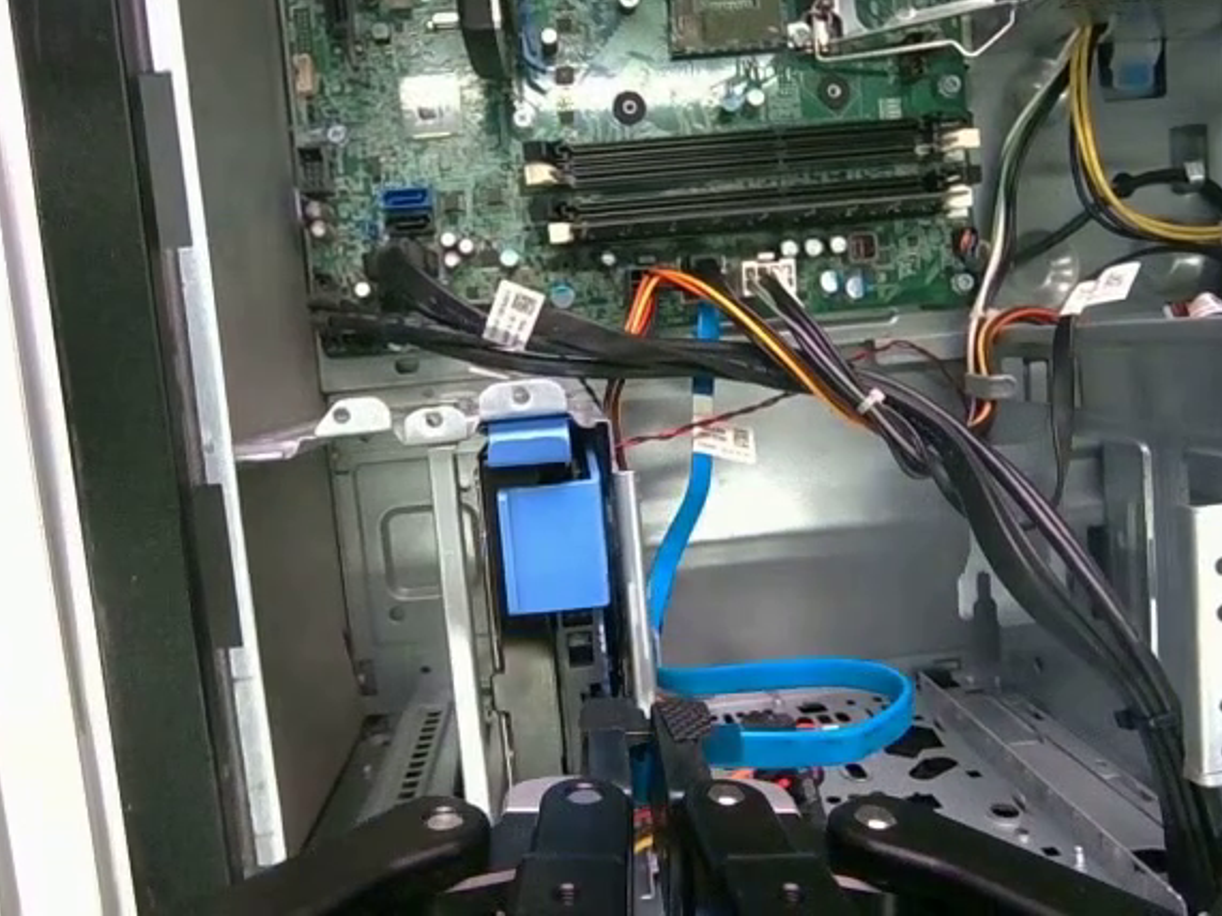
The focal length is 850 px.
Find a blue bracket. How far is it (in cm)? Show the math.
Location: (551, 525)
Opposite edges: (538, 418), (560, 610)
Size in pixels = √((560 - 538)² + (610 - 418)²) = 193 px
True size ≈ 4.0 cm
Distance from the camera = focal length · true size / size in pixels = 850 · 4.0 / 193 = 17.6 cm
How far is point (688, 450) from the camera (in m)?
0.336
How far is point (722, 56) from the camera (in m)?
0.307
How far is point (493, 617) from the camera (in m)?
0.179
